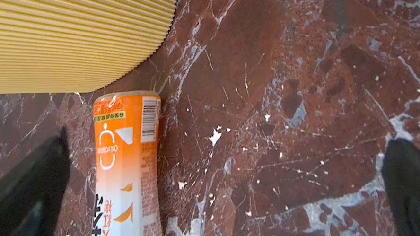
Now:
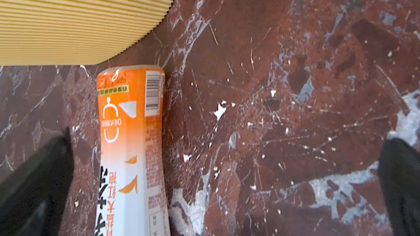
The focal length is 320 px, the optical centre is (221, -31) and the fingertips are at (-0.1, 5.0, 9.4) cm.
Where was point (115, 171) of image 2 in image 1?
[111, 199]
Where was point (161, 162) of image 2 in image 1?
[156, 190]
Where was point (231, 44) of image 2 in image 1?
[226, 69]
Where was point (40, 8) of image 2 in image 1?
[41, 36]
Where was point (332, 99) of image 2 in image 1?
[323, 122]
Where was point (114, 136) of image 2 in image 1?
[110, 163]
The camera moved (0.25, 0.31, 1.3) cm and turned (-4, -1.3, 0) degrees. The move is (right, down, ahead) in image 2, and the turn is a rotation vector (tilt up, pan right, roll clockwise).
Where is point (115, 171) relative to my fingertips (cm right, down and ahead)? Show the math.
In image 1: (111, 199)
Lens distortion: small
With the camera's turn undone = (111, 199) rotated by (4, 1.3, 0) degrees = (124, 165)
Parallax in x = 124 - 115 = 9 px, too small to triangulate
Estimated depth ≈ 24.6 cm
Right of the camera ≈ -8.1 cm
Down from the camera ≈ 14.5 cm
From the fingertips = (right, down, depth) - fingertips = (-8.1, 14.5, 24.6) - (-0.1, 5.0, 9.4) = (-8.0, 9.5, 15.2) cm
Between the fingers? no
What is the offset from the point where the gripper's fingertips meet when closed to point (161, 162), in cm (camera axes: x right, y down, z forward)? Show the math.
In image 1: (156, 190)
Lens distortion: small
With the camera's turn undone = (156, 190) rotated by (4, 1.3, 0) degrees = (166, 158)
Parallax in x = 166 - 161 = 5 px, too small to triangulate
Estimated depth ≈ 26.8 cm
Right of the camera ≈ -5.0 cm
Down from the camera ≈ 15.1 cm
From the fingertips = (right, down, depth) - fingertips = (-5.0, 15.1, 26.8) - (-0.1, 5.0, 9.4) = (-4.9, 10.1, 17.4) cm
Between the fingers? no
